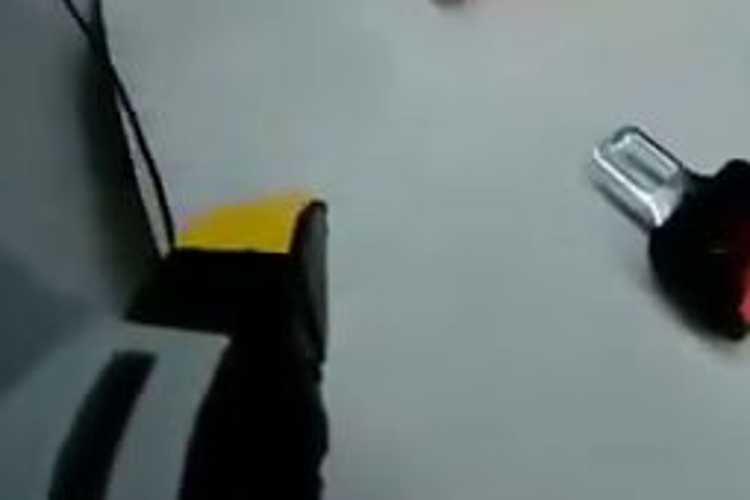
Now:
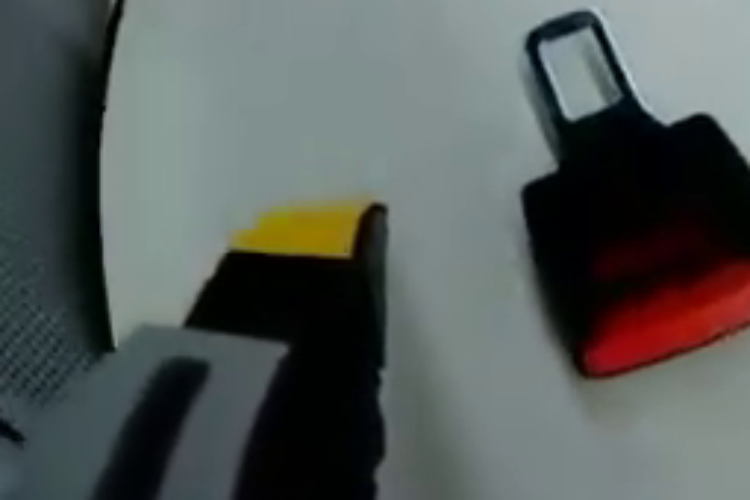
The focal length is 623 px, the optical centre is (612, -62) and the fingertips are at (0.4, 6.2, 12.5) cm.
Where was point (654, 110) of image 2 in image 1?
[698, 169]
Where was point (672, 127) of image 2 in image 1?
[717, 174]
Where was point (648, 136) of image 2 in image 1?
[708, 180]
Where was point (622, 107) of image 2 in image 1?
[680, 173]
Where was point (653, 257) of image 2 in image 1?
[743, 243]
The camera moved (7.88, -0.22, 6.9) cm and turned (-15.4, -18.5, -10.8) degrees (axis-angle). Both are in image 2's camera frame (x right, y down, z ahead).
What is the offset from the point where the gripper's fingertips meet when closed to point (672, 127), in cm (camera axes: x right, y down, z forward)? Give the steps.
Same point in image 1: (717, 174)
Lens distortion: large, but it has little effect on this depth
Without the rotation = (717, 174) rotated by (15.4, 18.5, 10.8) degrees = (894, 45)
Disparity in x = 894 - 672 = 222 px
Pixels from centre = 894 - 612 = 282 px
Depth = (focal length * move right - pixels from centre * move ahead) / disparity = (623 * 7.88 - 282 * 6.9) / 222 = (4909.24 - 1945.8) / 222 = 2963.44 / 222 = 13.3 cm
Right of the camera ~ 1.3 cm
Down from the camera ~ 4.2 cm
Offset = (right, down, depth) - fingertips = (1.3, 4.2, 13.3) - (0.4, 6.2, 12.5) = (0.9, -2.0, 0.8) cm
Between the fingers? no
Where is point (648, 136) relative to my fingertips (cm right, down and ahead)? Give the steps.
Same point in image 1: (708, 180)
Lens distortion: large, but it has little effect on this depth
Without the rotation = (708, 180) rotated by (15.4, 18.5, 10.8) degrees = (882, 48)
Disparity in x = 882 - 648 = 234 px
Pixels from centre = 882 - 612 = 270 px
Depth = (focal length * move right - pixels from centre * move ahead) / disparity = (623 * 7.88 - 270 * 6.9) / 234 = (4909.24 - 1863) / 234 = 3046.24 / 234 = 13.0 cm
Right of the camera ~ 0.8 cm
Down from the camera ~ 4.3 cm
Offset = (right, down, depth) - fingertips = (0.8, 4.3, 13.0) - (0.4, 6.2, 12.5) = (0.4, -1.9, 0.5) cm
Between the fingers? no
